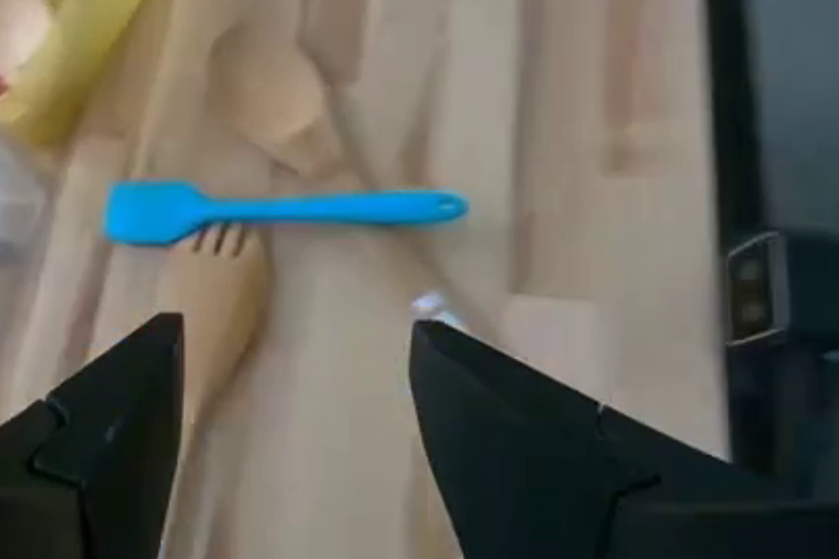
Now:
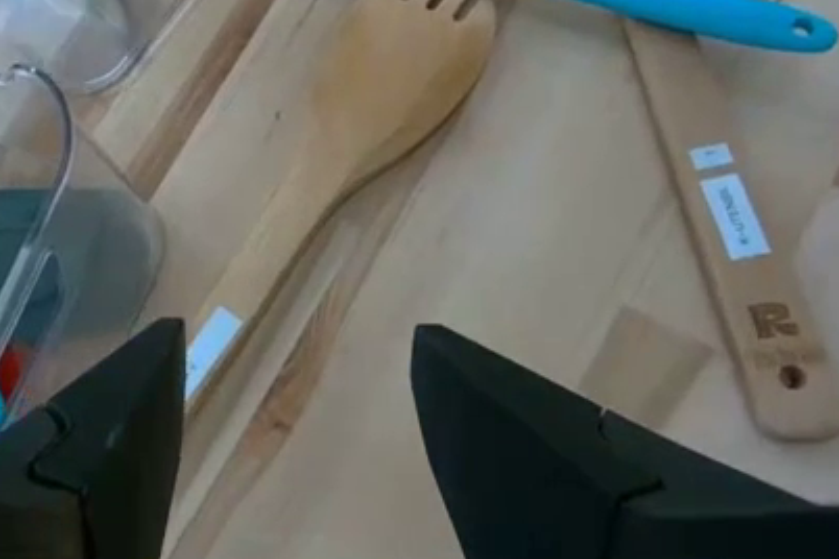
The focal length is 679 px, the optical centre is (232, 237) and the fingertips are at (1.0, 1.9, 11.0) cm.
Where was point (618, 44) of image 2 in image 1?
[349, 245]
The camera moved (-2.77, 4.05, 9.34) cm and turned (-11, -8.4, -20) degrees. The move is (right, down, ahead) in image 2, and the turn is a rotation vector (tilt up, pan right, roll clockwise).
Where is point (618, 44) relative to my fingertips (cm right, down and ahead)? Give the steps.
Match in image 1: (349, 245)
Lens distortion: small
Corrected for the turn = (349, 245) rotated by (11, 8.4, 20) degrees = (468, 173)
Parallax in x = 468 - 618 = -150 px
Pixels from centre = 468 - 232 = 236 px
Depth = (focal length × move right - pixels from centre × move ahead) / parallax = (679 × (-2.77) - 236 × 9.34) / (-150) = (-1880.83 - 2204.24) / (-150) = -4085.07 / (-150) = 27.2 cm
Right of the camera ≈ 15.7 cm
Down from the camera ≈ -7.8 cm
From the fingertips = (right, down, depth) - fingertips = (15.7, -7.8, 27.2) - (1.0, 1.9, 11.0) = (14.7, -9.7, 16.2) cm
Between the fingers? no
